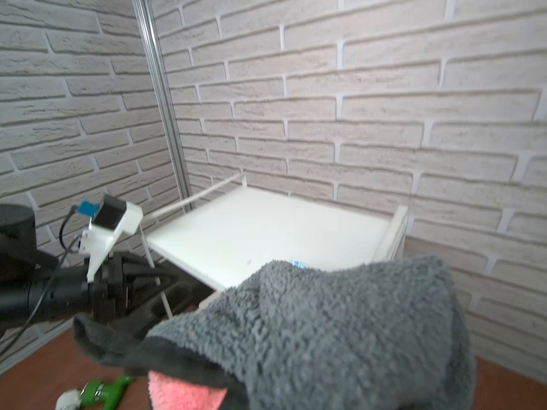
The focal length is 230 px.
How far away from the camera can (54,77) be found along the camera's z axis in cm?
61.2

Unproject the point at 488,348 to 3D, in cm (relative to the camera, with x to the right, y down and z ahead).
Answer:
(47.8, 29.7, 50.3)

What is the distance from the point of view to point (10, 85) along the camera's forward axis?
55.7cm

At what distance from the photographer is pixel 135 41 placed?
74.6 centimetres

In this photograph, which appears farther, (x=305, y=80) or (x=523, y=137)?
(x=305, y=80)

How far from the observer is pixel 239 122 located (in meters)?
0.693

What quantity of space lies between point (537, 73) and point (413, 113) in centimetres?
16.8

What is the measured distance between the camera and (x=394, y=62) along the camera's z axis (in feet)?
1.409

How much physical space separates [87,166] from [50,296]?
55.4 centimetres

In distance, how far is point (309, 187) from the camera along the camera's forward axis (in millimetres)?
627

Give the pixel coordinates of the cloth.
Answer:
(318, 322)

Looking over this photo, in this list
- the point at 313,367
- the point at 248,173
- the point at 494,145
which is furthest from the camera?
the point at 248,173

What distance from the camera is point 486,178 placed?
40.7 cm

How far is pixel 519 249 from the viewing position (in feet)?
1.357

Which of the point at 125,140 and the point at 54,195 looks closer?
the point at 54,195

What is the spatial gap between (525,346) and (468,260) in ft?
0.643

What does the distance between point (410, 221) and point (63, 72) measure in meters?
0.929

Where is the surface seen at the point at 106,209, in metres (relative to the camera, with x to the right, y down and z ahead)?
(-0.204, 0.005, 0.295)
